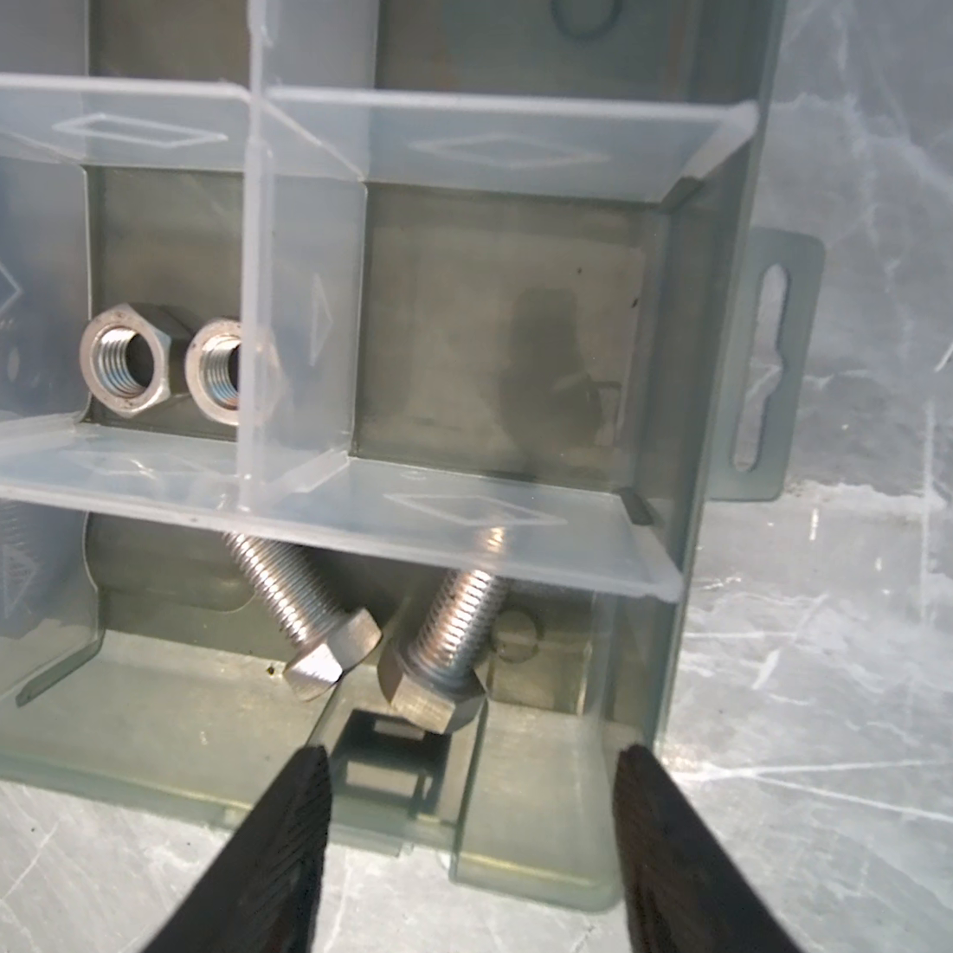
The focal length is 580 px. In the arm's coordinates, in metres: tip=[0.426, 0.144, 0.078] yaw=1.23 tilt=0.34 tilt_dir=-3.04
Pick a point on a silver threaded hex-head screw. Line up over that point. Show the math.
Silver threaded hex-head screw: pixel (331, 635)
Where the gripper would land: (495, 631)
Gap right in the image: about -0.038 m
Gap up in the image: about 0.001 m
Image right, in the arm's axes = (cos(yaw), sin(yaw)) = (cos(1.23), sin(1.23)) = (0.334, 0.942)
Image up, in the arm's axes = (-sin(yaw), cos(yaw)) = (-0.942, 0.334)
Move = gap right * image right + gap up * image up = -0.038 * (0.334, 0.942) + 0.001 * (-0.942, 0.334) = (-0.014, -0.035) m
Goal = tip + move = (0.426, 0.144) + (-0.014, -0.035) = (0.412, 0.109) m
Distance to move = sqrt((-0.014)^2 + (-0.035)^2) = 0.038 m
Lined up to begin with (within 0.02 m)? 0.038 >= 0.02, so no
